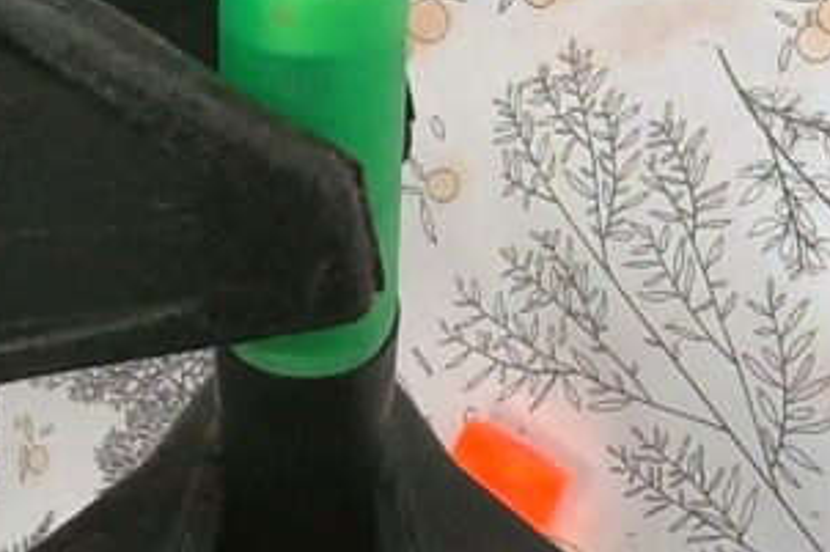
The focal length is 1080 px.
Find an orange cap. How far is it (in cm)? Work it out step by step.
Position in the image: (498, 460)
Edge pixels: (459, 432), (555, 504)
Span in the image = sqrt((555 - 459)**2 + (504 - 432)**2) = 120 px
Physical span ~ 2.5 cm
Depth = focal length * physical span / span in the image = 1080 * 2.5 / 120 = 22.5 cm
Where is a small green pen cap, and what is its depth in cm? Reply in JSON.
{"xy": [317, 1], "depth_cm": 7.8}
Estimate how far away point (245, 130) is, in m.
0.077
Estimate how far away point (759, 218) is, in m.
0.225
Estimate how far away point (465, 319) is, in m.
0.252
